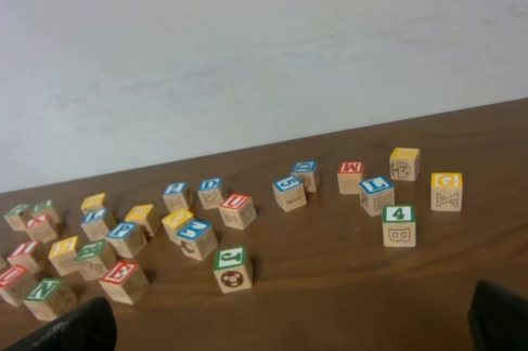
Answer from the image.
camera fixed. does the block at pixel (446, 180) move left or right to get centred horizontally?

Left

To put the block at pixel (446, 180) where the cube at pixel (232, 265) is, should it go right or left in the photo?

Left

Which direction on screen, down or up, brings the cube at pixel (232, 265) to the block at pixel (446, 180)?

Up

